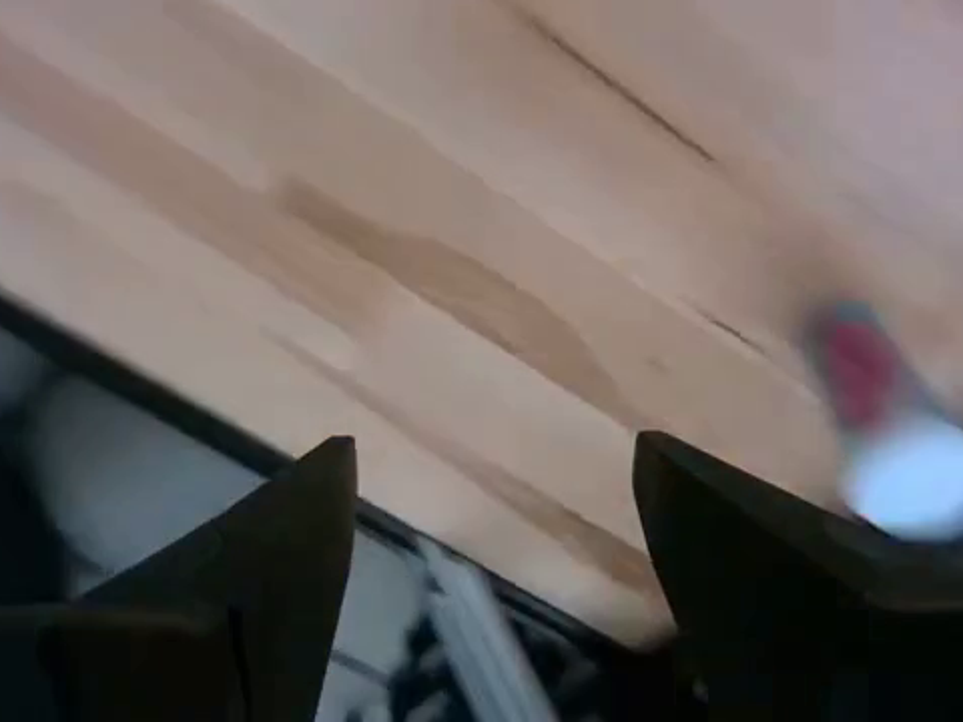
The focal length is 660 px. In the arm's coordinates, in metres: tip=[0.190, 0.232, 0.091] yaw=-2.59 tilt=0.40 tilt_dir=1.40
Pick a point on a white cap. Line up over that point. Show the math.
White cap: pixel (925, 484)
Going straight down, the gripper lands at: (576, 221)
Error right in the image ≈ 0.084 m
Error up in the image ≈ -0.022 m
Image right, in the arm's axes = (cos(yaw), sin(yaw)) = (cos(-2.59), sin(-2.59)) = (-0.852, -0.524)
Image up, in the arm's axes = (-sin(yaw), cos(yaw)) = (0.524, -0.852)
Move = error right × image right + error up × image up = 0.084 × (-0.852, -0.524) + (-0.022) × (0.524, -0.852) = (-0.083, -0.025) m
New position = tip + move = (0.190, 0.232) + (-0.083, -0.025) = (0.107, 0.207) m
Distance to move = √((-0.083)² + (-0.025)²) = 0.087 m
Lined up to begin with (within 0.02 m)? 0.087 ≥ 0.02, so no
